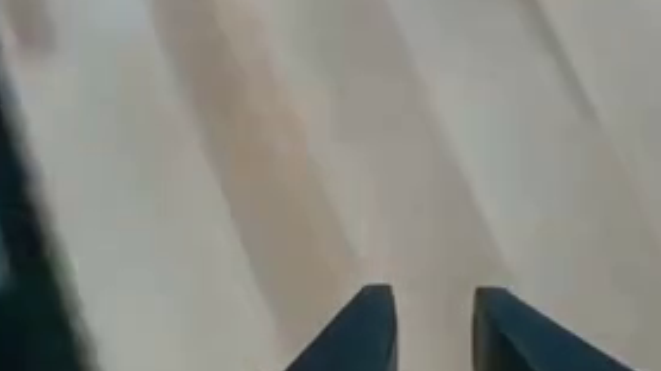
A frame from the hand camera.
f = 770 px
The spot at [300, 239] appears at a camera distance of 0.241m.
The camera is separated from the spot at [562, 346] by 0.084m.
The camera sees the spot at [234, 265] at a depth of 0.242m.
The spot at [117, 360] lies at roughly 0.241m from the camera.
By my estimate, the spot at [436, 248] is 0.235m from the camera.
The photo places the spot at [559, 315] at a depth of 0.225m.
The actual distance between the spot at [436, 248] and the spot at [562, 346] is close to 0.151m.
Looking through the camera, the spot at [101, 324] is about 0.244m away.
